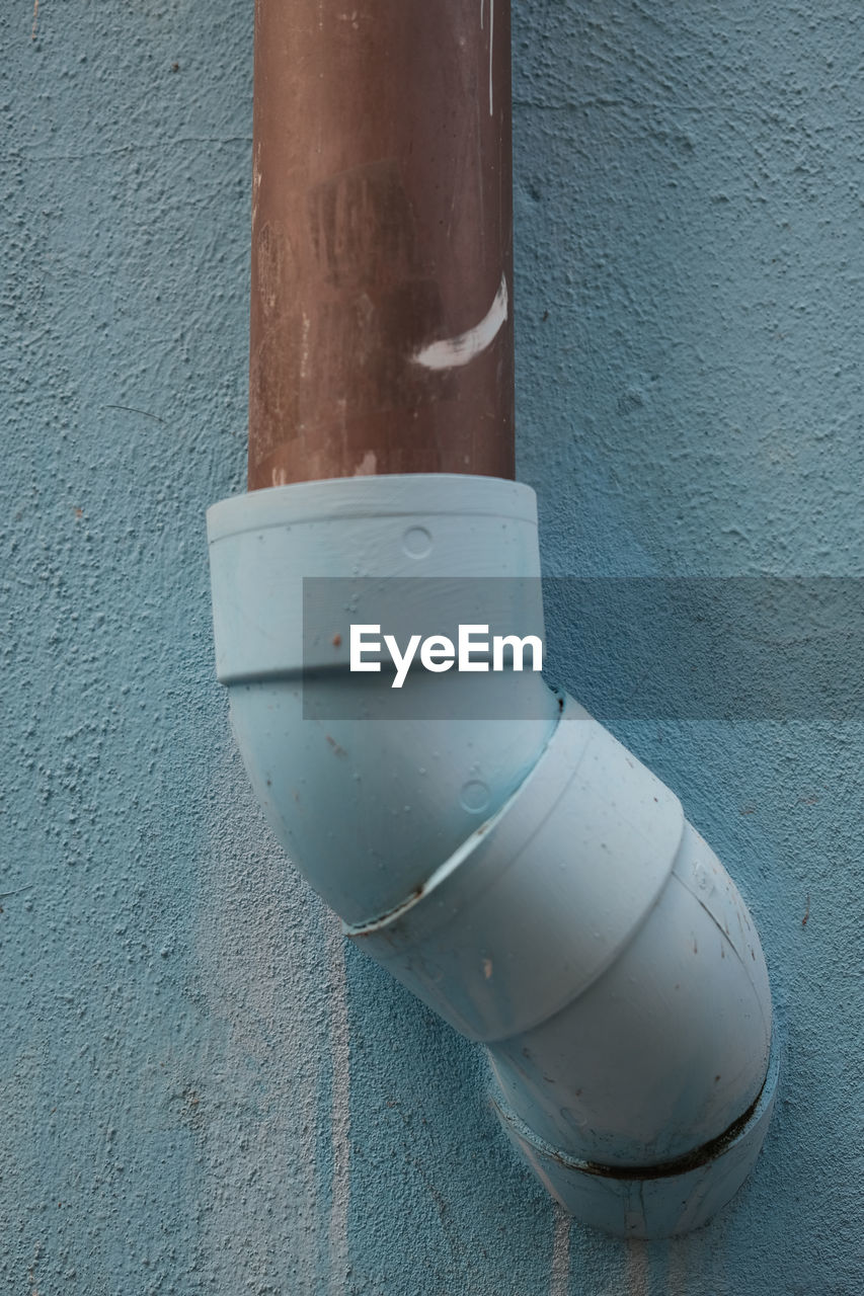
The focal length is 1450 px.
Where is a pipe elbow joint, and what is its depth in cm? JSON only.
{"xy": [504, 855], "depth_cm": 45.7}
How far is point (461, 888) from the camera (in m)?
0.457
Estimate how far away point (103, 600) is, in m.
0.593
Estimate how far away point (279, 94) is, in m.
0.475
